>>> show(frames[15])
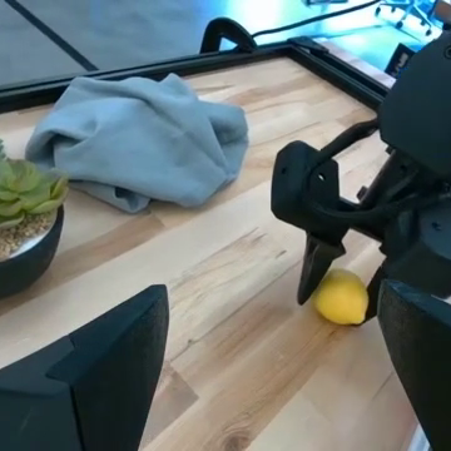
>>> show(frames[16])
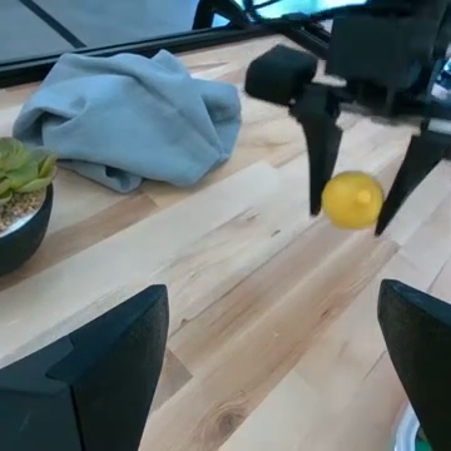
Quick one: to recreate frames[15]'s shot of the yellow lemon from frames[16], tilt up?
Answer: yes
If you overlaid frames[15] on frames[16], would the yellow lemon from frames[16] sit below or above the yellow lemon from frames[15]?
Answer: above
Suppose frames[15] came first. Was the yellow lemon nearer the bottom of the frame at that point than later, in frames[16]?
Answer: yes
